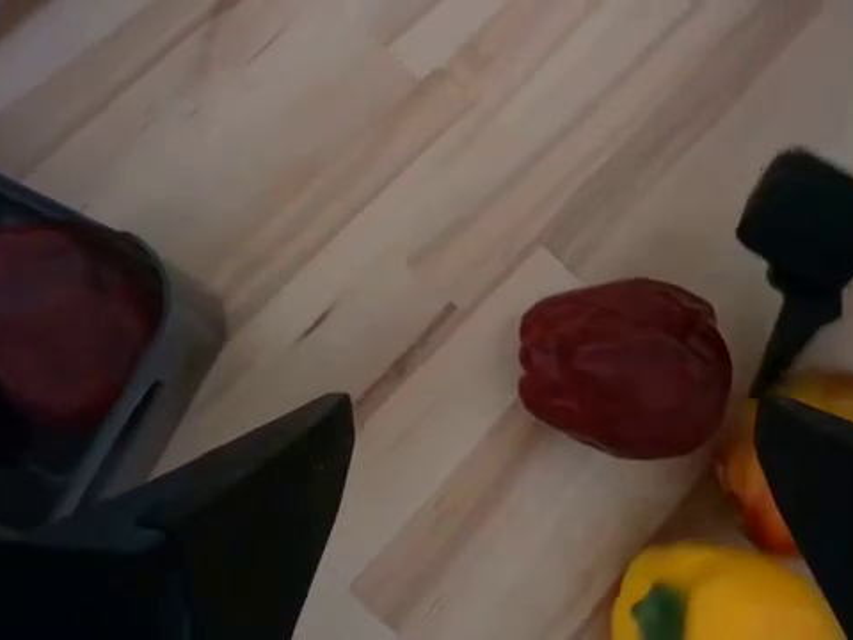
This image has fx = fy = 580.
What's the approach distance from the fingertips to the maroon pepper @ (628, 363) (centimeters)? Around 9.7cm forward.
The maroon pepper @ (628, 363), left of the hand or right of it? Hmm, right.
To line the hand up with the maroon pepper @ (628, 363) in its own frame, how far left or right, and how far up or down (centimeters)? The gripper should go 3.2cm to the right and 3.0cm down.
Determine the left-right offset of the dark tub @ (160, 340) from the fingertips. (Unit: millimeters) Close to 124mm to the left.
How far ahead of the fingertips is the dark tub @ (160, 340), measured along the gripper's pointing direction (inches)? 3.0in more.
